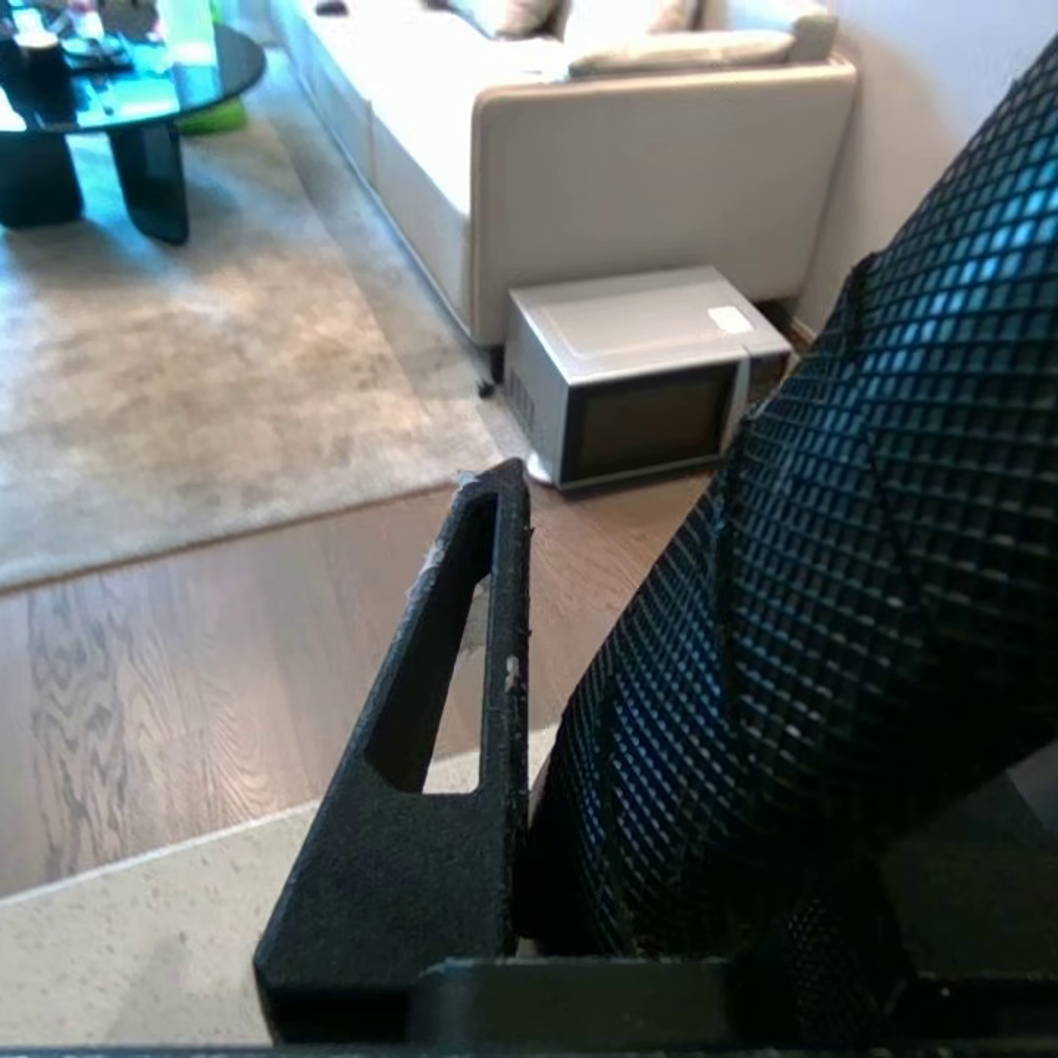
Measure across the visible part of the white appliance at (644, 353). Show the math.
True span: about 41.1 cm
Opposite edges: (635, 276), (659, 470)
Span in pixels = sqrt((659 - 635)^2 + (470 - 276)^2) = 195 px
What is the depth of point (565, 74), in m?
1.703
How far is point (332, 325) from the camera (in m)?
2.364
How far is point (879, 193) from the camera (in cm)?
194.8
